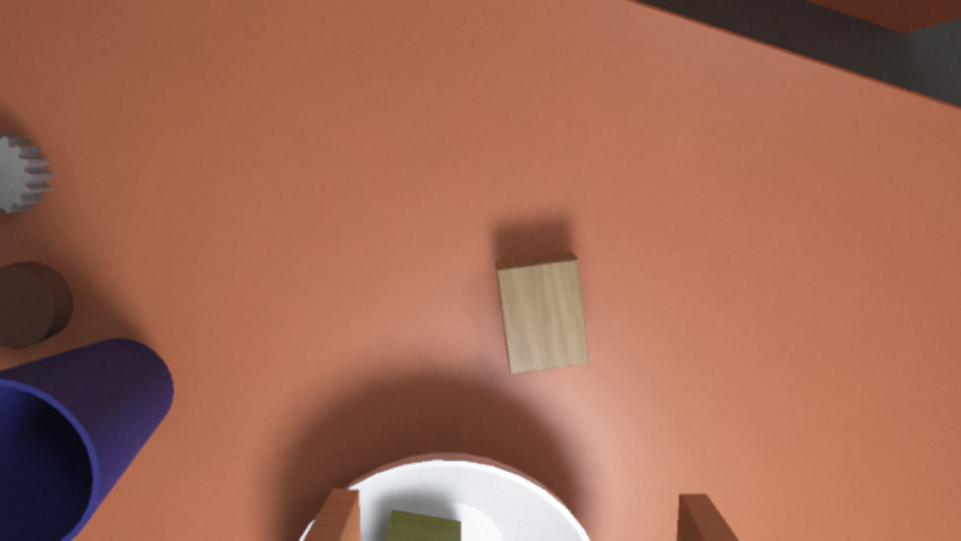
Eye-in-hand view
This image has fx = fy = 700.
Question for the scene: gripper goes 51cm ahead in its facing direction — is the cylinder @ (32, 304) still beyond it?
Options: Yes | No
No
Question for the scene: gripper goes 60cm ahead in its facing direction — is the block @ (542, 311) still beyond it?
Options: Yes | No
No
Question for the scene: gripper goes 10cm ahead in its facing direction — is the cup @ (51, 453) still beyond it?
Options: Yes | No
Yes
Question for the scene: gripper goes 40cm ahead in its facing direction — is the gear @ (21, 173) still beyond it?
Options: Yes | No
No
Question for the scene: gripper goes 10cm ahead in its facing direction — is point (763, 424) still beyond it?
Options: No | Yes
Yes
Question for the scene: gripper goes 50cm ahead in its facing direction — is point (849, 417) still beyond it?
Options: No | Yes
No
